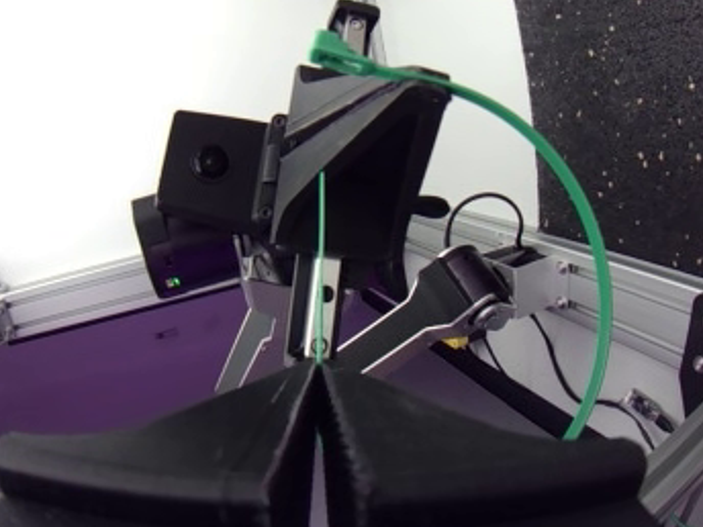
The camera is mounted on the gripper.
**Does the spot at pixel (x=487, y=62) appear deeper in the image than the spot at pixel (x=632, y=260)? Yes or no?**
yes

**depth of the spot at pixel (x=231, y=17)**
67.2 centimeters

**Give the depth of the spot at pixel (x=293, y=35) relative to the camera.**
71.8 centimeters

